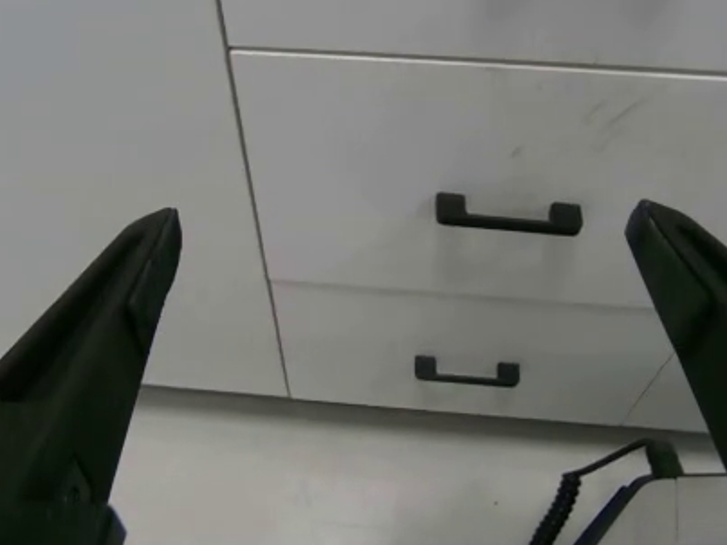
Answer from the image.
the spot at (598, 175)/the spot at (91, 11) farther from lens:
the spot at (598, 175)
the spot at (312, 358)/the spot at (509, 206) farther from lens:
the spot at (312, 358)
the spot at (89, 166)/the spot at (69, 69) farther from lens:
the spot at (89, 166)
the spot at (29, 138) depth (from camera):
39.8 cm
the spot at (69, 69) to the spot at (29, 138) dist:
7.1 cm
